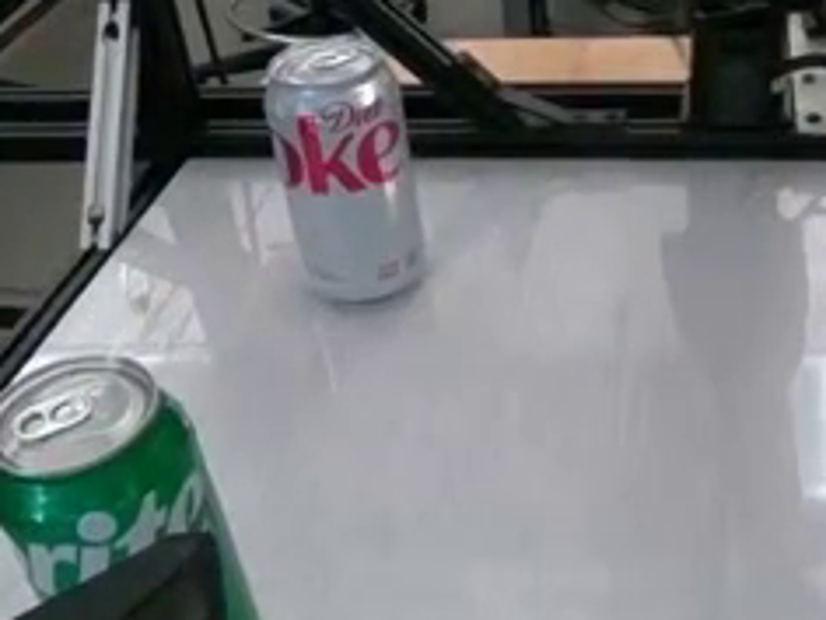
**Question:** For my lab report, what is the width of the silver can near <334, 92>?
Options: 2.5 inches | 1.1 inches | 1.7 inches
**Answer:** 2.5 inches

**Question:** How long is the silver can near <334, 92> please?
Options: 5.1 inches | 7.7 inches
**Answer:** 5.1 inches

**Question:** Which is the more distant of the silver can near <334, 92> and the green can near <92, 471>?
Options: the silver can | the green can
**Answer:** the silver can

